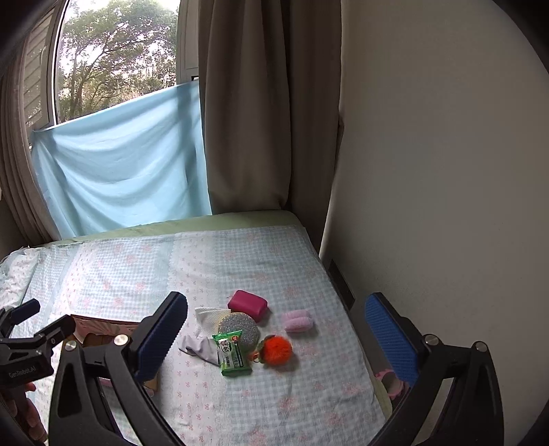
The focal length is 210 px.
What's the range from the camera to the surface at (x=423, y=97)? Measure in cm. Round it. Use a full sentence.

The distance between the lens and the surface at (x=423, y=97) is 33 cm.

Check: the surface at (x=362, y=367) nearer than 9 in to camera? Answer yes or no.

No

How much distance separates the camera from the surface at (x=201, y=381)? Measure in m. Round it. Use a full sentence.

Relative to the camera, the surface at (x=201, y=381) sits at a depth of 0.41 m.

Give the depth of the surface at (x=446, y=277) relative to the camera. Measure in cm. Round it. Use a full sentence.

The surface at (x=446, y=277) has a depth from the camera of 36 cm.

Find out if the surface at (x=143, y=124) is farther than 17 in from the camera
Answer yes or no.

Yes

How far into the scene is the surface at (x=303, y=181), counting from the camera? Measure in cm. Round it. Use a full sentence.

The distance between the lens and the surface at (x=303, y=181) is 92 cm.

